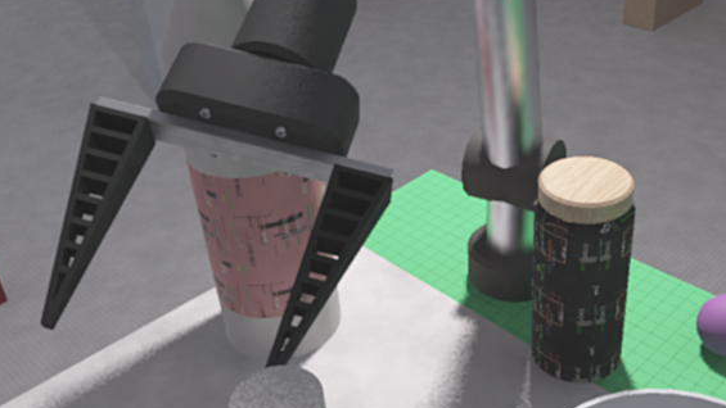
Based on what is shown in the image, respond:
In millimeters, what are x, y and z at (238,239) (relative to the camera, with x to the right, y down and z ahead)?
(-81, 23, 571)

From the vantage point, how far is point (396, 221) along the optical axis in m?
0.764

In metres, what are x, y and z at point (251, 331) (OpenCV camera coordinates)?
(-0.079, 0.091, 0.616)

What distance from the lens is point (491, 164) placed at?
609mm

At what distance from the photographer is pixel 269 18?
15.47 inches

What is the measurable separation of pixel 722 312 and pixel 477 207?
0.258m

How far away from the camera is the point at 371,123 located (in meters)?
2.435

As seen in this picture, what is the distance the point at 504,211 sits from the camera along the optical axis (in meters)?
0.627

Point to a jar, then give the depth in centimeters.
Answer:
(581, 267), 51.8 centimeters

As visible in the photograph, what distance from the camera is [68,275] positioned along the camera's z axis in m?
0.348

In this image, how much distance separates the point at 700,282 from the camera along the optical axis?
1.724m

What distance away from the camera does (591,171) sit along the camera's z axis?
52.6 cm
